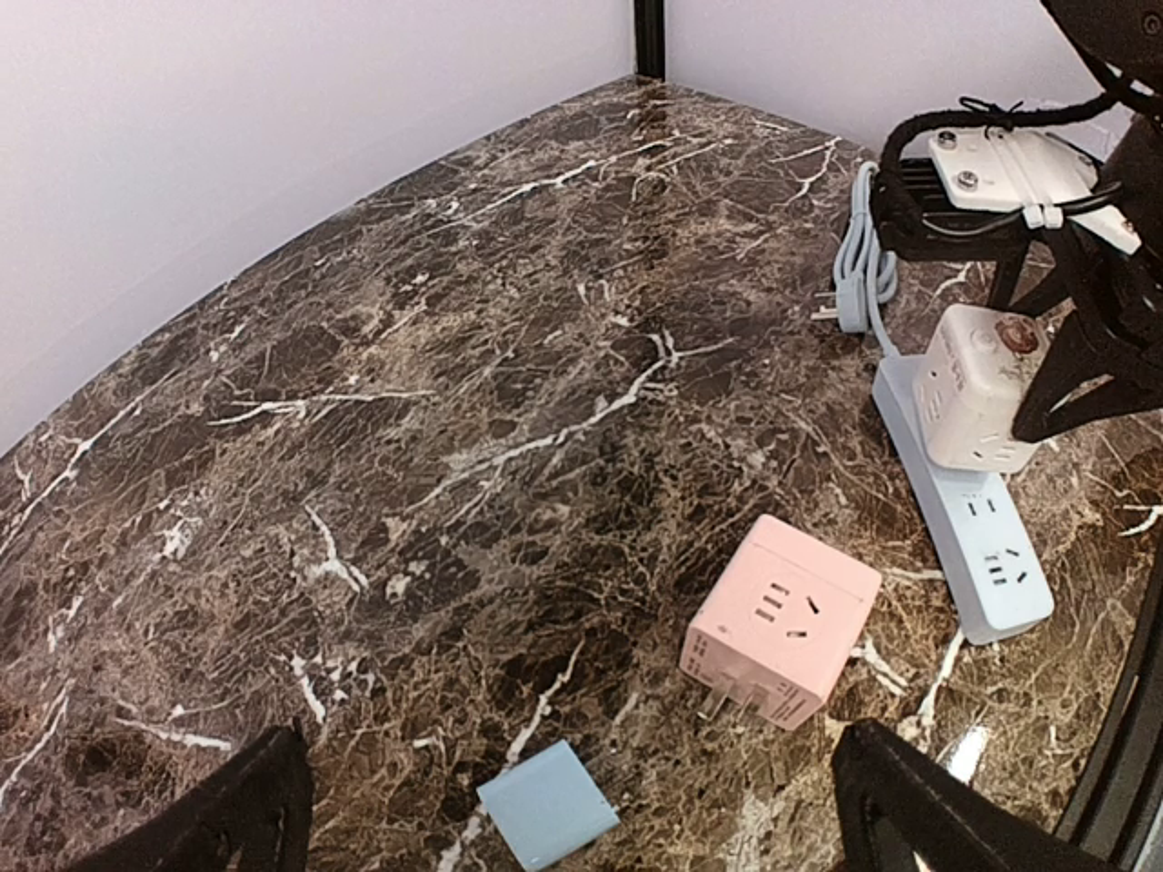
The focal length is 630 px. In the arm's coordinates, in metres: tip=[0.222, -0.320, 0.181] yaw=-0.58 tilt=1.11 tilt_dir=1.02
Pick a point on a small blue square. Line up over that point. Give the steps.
Small blue square: at (547, 807)
Spot straight below the gripper: (604, 827)
Error right in the image ≈ -0.021 m
Error up in the image ≈ 0.009 m
Image right, in the arm's axes = (cos(yaw), sin(yaw)) = (cos(-0.58), sin(-0.58)) = (0.836, -0.548)
Image up, in the arm's axes = (-sin(yaw), cos(yaw)) = (0.548, 0.836)
Move = error right × image right + error up × image up = -0.021 × (0.836, -0.548) + 0.009 × (0.548, 0.836) = (-0.013, 0.019) m
Goal = tip + move = (0.222, -0.320) + (-0.013, 0.019) = (0.209, -0.301) m
Length of the move = √((-0.013)² + 0.019²) = 0.023 m
Lined up before moving (within 0.02 m)? 0.023 ≥ 0.02, so no
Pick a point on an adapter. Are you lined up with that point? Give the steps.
Adapter: at (773, 634)
Spot straight below the gripper: (604, 827)
Error right in the image ≈ 0.065 m
Error up in the image ≈ 0.062 m
Image right, in the arm's axes = (cos(yaw), sin(yaw)) = (cos(-0.58), sin(-0.58)) = (0.836, -0.548)
Image up, in the arm's axes = (-sin(yaw), cos(yaw)) = (0.548, 0.836)
Move = error right × image right + error up × image up = 0.065 × (0.836, -0.548) + 0.062 × (0.548, 0.836) = (0.088, 0.016) m
Goal = tip + move = (0.222, -0.320) + (0.088, 0.016) = (0.310, -0.304) m
Length of the move = √(0.088² + 0.016²) = 0.089 m
Lined up (within 0.02 m)? 0.089 ≥ 0.02, so no
